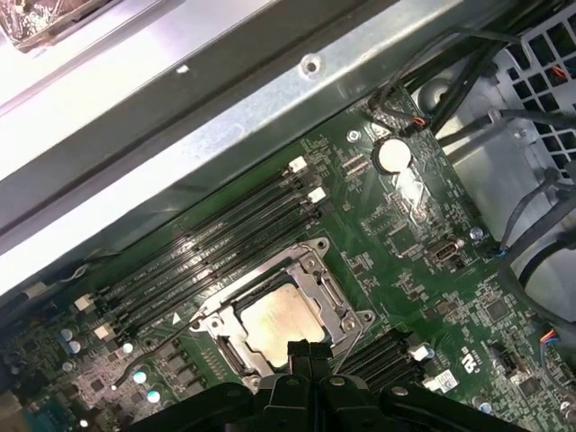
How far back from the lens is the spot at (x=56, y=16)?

Depth: 22.9 centimeters.

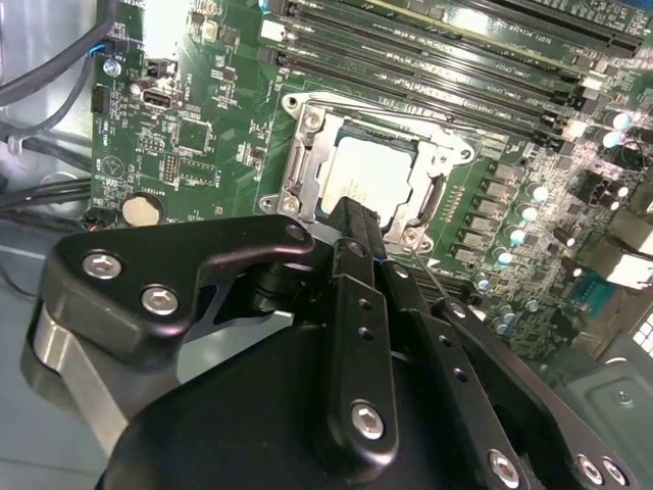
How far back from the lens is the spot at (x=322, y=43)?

Depth: 18.9 centimeters.

